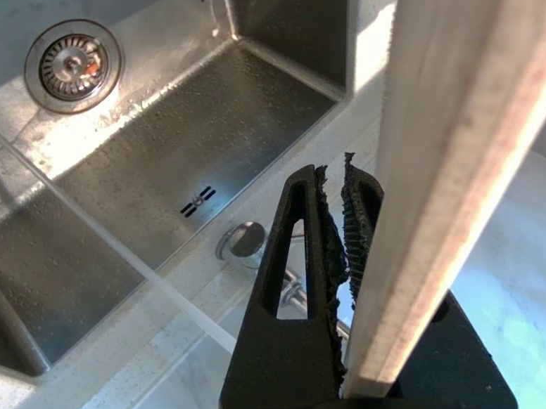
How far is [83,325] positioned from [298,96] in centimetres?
40.1

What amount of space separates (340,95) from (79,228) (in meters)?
0.384

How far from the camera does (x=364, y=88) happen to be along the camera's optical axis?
630mm

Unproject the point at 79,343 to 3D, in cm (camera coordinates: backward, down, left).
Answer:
(-49.4, 14.9, 20.8)

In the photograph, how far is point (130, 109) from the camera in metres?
0.622

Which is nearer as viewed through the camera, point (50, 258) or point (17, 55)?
point (17, 55)

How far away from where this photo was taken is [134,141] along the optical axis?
0.617 m

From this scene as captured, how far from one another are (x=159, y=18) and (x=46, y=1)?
0.477 ft

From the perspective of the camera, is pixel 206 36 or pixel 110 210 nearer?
pixel 110 210

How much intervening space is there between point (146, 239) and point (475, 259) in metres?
0.432

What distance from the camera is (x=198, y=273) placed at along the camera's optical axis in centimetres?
55.7

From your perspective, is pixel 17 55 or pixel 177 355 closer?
pixel 17 55

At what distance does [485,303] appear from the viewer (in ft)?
1.873

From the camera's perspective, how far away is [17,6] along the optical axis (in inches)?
17.71

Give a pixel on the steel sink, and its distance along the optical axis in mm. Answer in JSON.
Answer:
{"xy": [177, 140], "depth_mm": 614}

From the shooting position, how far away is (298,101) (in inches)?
25.02

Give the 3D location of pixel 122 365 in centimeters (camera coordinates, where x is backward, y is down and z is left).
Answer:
(-55.4, 19.4, 18.3)

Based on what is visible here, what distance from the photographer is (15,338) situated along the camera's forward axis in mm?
489
